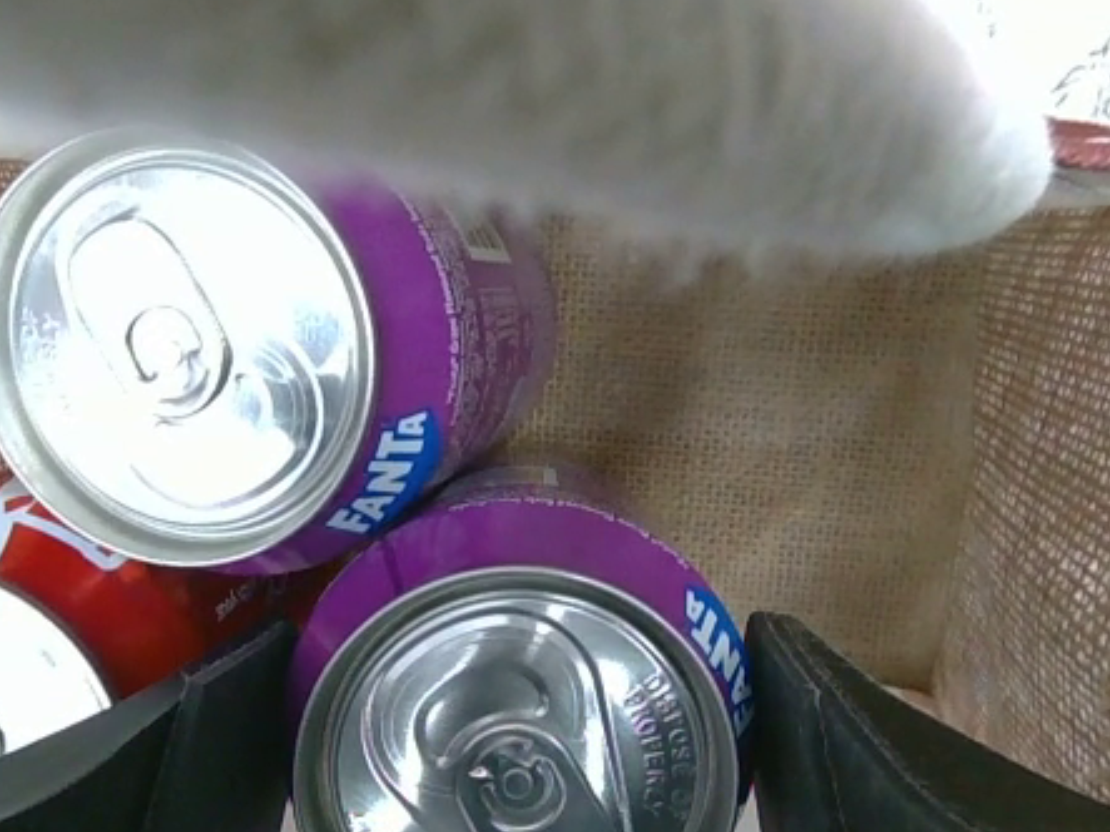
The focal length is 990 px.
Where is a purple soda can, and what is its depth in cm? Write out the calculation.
Location: (231, 362)
Edges: (193, 564), (297, 184)
Size in the image = √((297 - 193)² + (564 - 184)²) = 394 px
True size ≈ 5.1 cm
Distance from the camera = focal length × true size / size in the image = 990 × 5.1 / 394 = 12.8 cm
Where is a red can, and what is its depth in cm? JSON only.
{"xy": [149, 620], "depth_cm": 14.4}
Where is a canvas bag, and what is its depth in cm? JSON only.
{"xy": [1106, 474], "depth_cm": 12.2}
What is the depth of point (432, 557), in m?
0.12
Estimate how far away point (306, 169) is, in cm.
11.7
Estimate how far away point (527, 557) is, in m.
0.12
